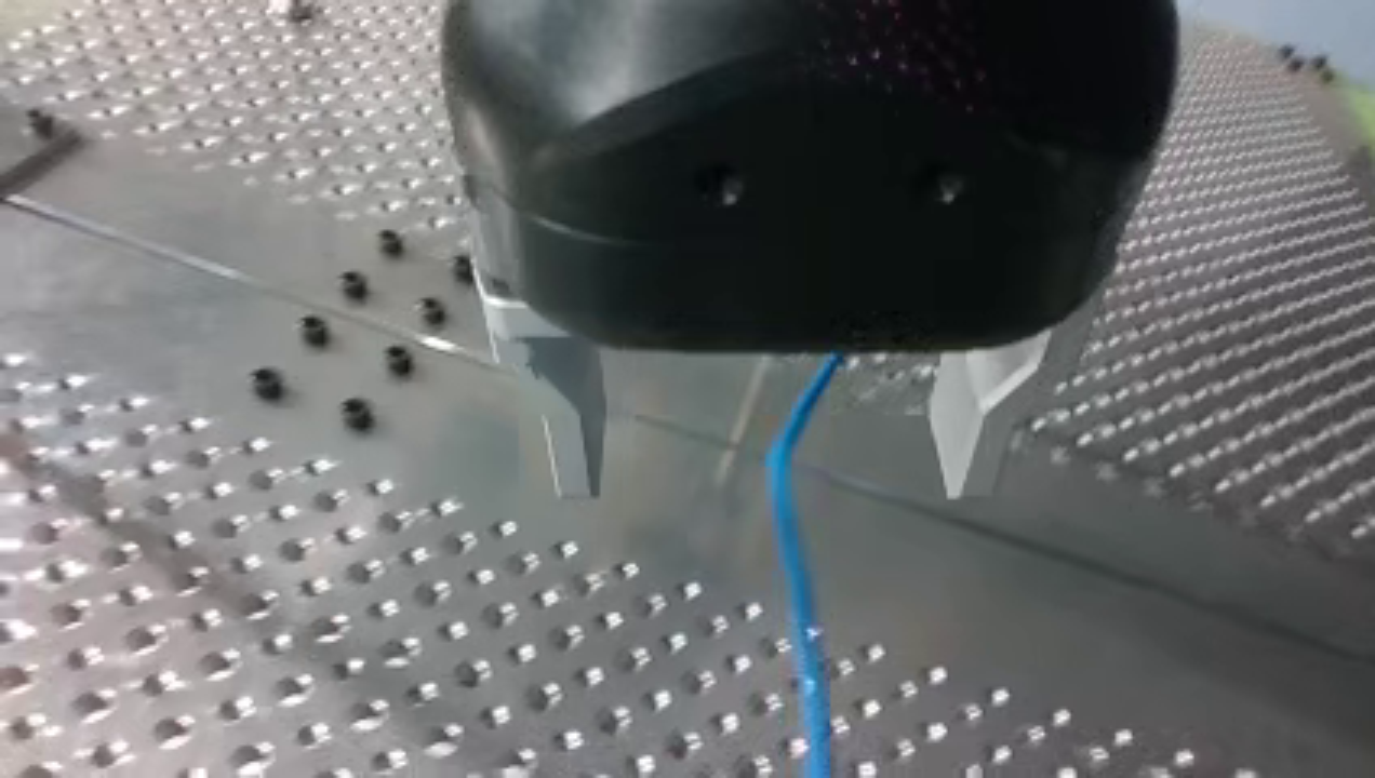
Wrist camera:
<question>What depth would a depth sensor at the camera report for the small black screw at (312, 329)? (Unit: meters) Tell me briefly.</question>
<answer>Looks like 0.344 m.</answer>
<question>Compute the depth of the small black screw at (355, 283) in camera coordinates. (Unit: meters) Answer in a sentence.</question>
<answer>I'd say 0.368 m.</answer>
